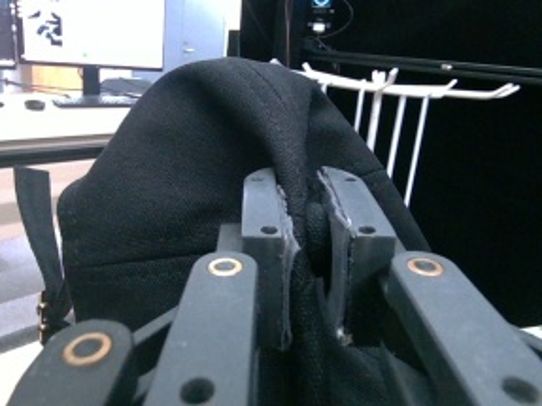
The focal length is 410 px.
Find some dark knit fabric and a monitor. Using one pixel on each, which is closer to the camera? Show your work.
Dark knit fabric: pixel (157, 206), depth ≈ 14.1 cm
Monitor: pixel (87, 21), depth ≈ 164.8 cm
Comparison: 14.1 < 164.8
Answer: dark knit fabric
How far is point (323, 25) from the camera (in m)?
1.50
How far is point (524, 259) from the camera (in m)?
1.14
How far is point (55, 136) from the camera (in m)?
1.26
